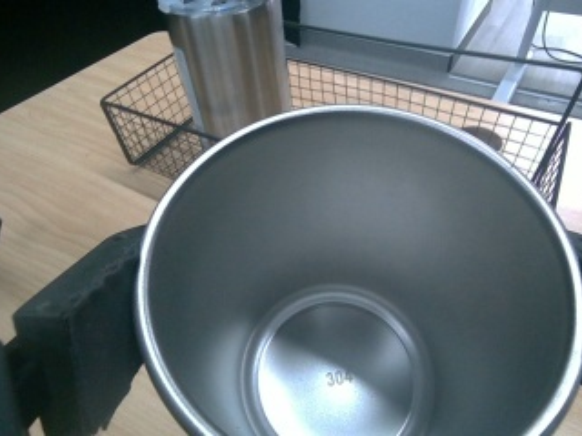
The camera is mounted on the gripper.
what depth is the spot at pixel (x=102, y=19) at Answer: Somewhere near 127.1 cm.
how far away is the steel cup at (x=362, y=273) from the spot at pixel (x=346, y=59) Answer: Best guess: 192.3 cm.
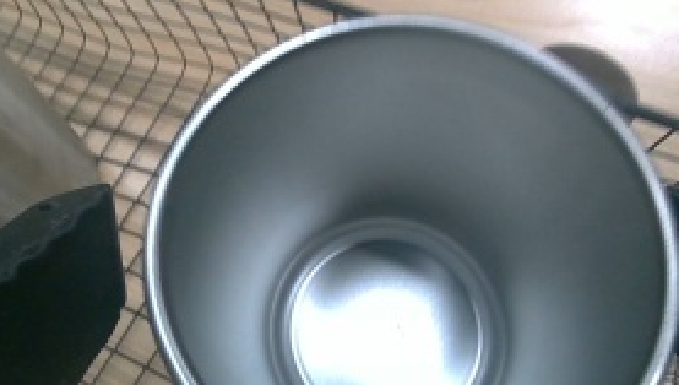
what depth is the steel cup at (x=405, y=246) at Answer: Somewhere near 12.7 cm.
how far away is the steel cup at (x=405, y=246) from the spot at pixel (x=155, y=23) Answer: Best guess: 18.2 cm.
